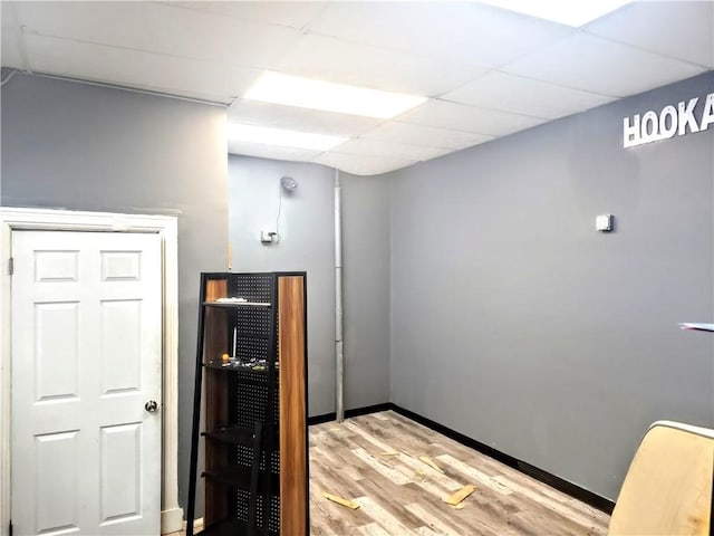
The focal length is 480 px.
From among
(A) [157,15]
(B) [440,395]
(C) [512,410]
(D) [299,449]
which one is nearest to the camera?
(A) [157,15]

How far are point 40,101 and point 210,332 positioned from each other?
165 cm

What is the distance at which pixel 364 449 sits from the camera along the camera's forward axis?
4.48 meters

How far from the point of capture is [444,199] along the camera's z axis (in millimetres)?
4793

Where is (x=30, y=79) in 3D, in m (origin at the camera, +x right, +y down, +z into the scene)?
(-1.86, -1.07, 2.74)

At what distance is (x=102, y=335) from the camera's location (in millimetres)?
2842

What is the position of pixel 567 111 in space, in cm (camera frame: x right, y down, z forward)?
(148, -110, 338)

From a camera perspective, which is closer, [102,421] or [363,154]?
[102,421]

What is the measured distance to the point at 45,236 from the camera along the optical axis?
2691mm

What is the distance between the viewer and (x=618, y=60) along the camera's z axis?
252cm

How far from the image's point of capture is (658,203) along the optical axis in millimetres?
2961

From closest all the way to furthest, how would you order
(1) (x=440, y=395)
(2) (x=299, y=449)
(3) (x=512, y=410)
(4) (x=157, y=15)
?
(4) (x=157, y=15) < (2) (x=299, y=449) < (3) (x=512, y=410) < (1) (x=440, y=395)

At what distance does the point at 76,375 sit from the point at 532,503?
10.2ft

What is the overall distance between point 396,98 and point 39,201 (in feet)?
7.35

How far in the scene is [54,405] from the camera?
2719mm

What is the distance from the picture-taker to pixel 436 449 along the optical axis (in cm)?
444

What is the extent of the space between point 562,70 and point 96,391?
3227 mm

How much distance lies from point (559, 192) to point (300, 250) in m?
2.62

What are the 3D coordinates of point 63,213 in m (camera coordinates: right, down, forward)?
(-1.66, -0.31, 2.71)

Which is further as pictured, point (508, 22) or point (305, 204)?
point (305, 204)

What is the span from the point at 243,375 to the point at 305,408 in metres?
0.49

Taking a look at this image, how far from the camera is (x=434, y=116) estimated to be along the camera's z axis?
3488 mm

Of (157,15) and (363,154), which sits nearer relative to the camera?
(157,15)
